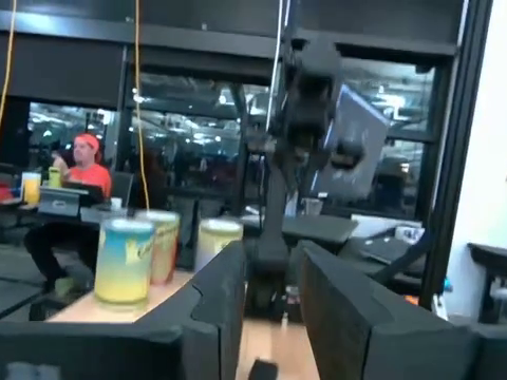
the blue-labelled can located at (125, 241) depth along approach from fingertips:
25.8 cm
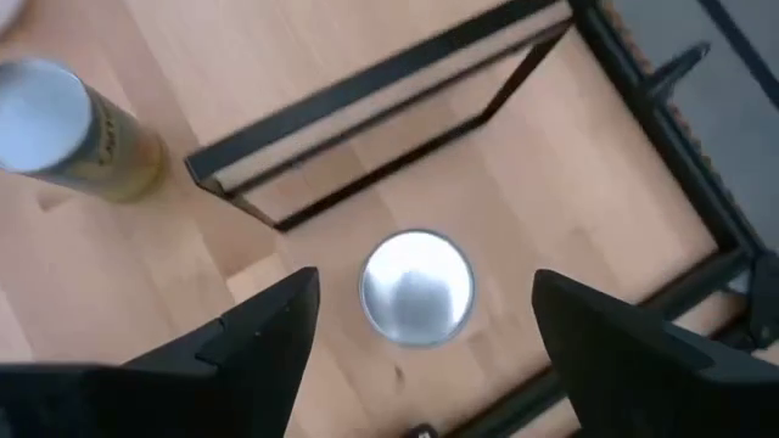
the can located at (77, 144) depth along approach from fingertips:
12.0 cm
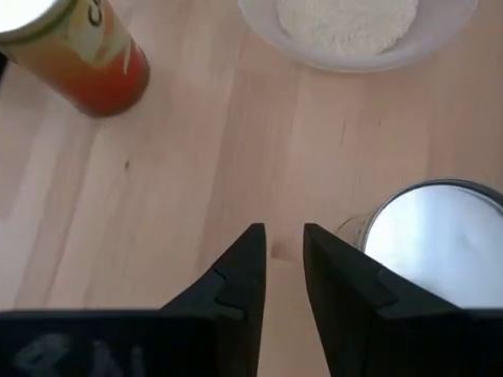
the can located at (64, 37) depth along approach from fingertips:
9.5 cm
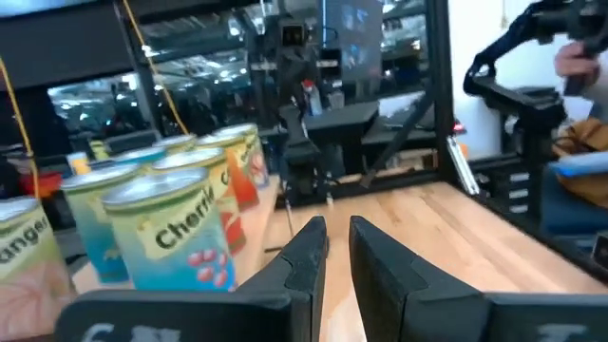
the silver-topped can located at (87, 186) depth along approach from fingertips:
13.9 cm
